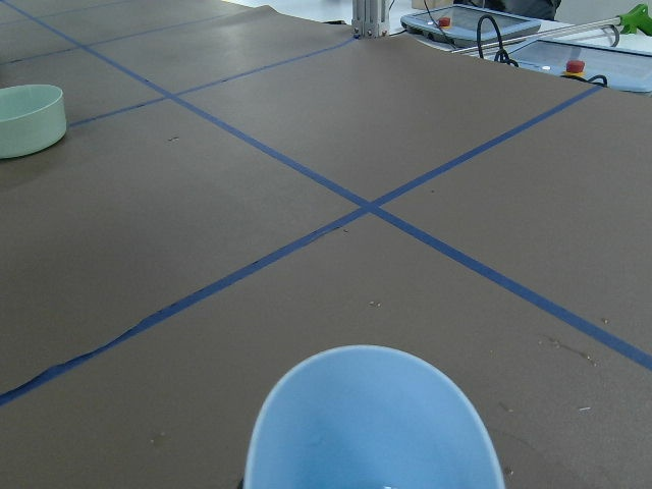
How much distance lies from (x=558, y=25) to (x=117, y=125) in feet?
3.466

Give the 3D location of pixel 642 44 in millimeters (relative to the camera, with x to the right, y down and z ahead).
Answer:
(690, -434, 1020)

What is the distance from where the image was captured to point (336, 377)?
0.541 feet

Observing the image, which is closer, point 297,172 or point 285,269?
point 285,269

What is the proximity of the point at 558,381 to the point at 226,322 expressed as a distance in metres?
0.198

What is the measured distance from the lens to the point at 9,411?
0.854ft

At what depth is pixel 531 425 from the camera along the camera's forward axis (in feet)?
0.772

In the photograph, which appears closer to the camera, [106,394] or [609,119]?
[106,394]

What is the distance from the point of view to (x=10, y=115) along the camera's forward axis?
22.38 inches

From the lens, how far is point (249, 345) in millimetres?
288

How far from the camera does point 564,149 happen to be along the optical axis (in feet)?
1.515

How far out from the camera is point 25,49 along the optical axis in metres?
0.916

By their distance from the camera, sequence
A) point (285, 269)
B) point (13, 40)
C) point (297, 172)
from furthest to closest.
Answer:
1. point (13, 40)
2. point (297, 172)
3. point (285, 269)

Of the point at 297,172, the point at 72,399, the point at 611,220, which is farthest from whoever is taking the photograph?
the point at 297,172

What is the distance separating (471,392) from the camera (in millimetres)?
252

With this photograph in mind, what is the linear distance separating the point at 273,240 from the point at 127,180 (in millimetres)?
191

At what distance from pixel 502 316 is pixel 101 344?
0.828 ft

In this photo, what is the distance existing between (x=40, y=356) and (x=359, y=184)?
27.9 centimetres

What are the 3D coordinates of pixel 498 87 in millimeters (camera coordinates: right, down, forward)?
(221, -200, 603)

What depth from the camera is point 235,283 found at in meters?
0.333

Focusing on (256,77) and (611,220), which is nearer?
(611,220)

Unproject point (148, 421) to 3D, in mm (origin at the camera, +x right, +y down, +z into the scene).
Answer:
(-95, 95, 250)

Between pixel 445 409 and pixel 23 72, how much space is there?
2.973 ft
